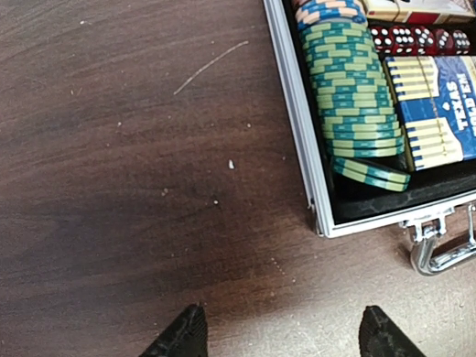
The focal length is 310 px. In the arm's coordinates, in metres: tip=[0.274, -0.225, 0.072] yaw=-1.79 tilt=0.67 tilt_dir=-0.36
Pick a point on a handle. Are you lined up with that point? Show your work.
Handle: pixel (429, 265)
Where the gripper would land if lowered straight down: (269, 290)
Error right in the picture ≈ 0.089 m
Error up in the picture ≈ 0.010 m
Picture right, in the arm's axes = (cos(yaw), sin(yaw)) = (cos(-1.79), sin(-1.79)) = (-0.217, -0.976)
Picture up, in the arm's axes = (-sin(yaw), cos(yaw)) = (0.976, -0.217)
Move = error right × picture right + error up × picture up = 0.089 × (-0.217, -0.976) + 0.010 × (0.976, -0.217) = (-0.010, -0.089) m
Goal = tip + move = (0.274, -0.225) + (-0.010, -0.089) = (0.264, -0.314) m
Length of the move = √((-0.010)² + (-0.089)²) = 0.090 m
Lined up (within 0.02 m)? 0.090 ≥ 0.02, so no
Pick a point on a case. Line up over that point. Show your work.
Case: pixel (346, 208)
Where the gripper would land if lowered straight down: (269, 290)
Error right in the picture ≈ 0.031 m
Error up in the picture ≈ 0.042 m
Picture right, in the arm's axes = (cos(yaw), sin(yaw)) = (cos(-1.79), sin(-1.79)) = (-0.217, -0.976)
Picture up, in the arm's axes = (-sin(yaw), cos(yaw)) = (0.976, -0.217)
Move = error right × picture right + error up × picture up = 0.031 × (-0.217, -0.976) + 0.042 × (0.976, -0.217) = (0.034, -0.039) m
Goal = tip + move = (0.274, -0.225) + (0.034, -0.039) = (0.308, -0.264) m
Length of the move = √(0.034² + (-0.039)²) = 0.052 m
Lined up to begin with (within 0.02 m)? 0.052 ≥ 0.02, so no
